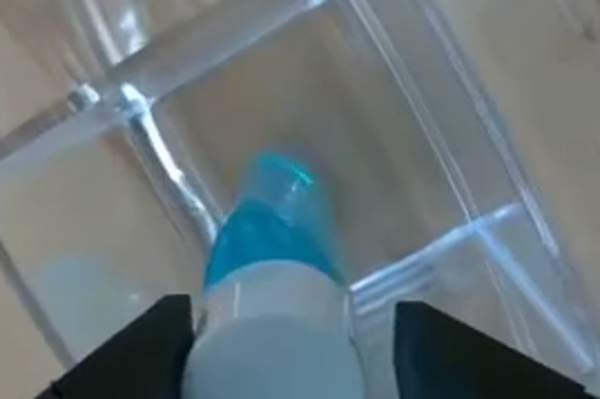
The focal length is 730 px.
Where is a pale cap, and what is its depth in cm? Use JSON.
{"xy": [268, 351], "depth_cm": 8.6}
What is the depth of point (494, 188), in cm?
16.8
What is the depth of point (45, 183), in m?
0.182
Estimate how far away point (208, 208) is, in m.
0.178
